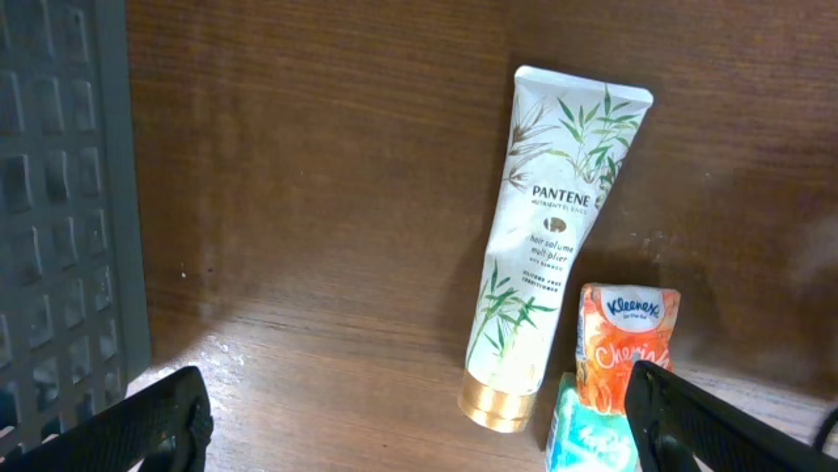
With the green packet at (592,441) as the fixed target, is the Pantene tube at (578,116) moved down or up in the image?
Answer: down
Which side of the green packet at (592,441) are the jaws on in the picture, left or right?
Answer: left
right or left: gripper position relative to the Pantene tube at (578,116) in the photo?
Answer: left
